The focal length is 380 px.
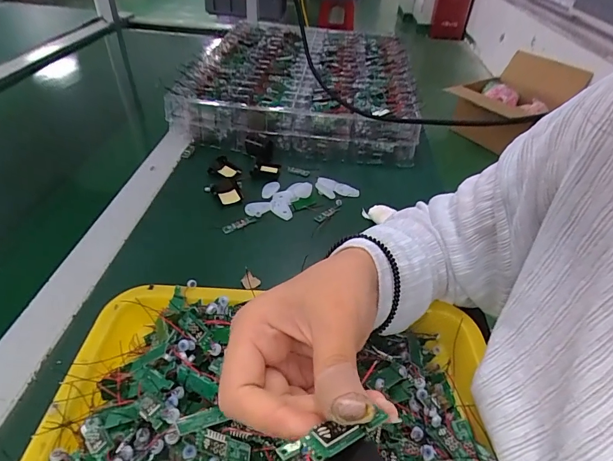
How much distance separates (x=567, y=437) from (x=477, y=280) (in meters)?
0.136

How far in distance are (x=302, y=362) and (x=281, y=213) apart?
320mm

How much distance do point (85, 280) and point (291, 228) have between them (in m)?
0.238

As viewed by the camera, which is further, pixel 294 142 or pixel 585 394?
pixel 294 142

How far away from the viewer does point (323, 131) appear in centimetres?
61.1

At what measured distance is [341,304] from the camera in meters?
0.178

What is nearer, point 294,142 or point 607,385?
point 607,385

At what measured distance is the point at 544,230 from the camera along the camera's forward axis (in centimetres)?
24.6

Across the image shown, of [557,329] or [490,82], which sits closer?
[557,329]

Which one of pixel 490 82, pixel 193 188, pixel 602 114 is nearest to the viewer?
pixel 602 114

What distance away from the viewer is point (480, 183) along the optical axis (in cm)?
30.7

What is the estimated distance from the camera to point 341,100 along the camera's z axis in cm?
64.2

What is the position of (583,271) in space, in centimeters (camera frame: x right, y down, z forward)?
(16.3, 2.4, 22.5)

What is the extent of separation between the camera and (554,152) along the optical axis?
0.245 m

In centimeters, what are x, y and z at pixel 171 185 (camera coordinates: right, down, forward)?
(-18.6, -6.2, 52.8)

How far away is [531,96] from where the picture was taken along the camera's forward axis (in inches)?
82.20

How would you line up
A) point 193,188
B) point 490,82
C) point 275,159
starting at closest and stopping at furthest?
1. point 193,188
2. point 275,159
3. point 490,82

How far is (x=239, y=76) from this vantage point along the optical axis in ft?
2.302

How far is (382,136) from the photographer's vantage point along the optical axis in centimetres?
60.1

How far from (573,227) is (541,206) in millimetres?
31

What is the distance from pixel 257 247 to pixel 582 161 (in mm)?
336

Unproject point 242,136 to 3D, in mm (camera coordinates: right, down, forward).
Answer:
(-101, -149, 609)
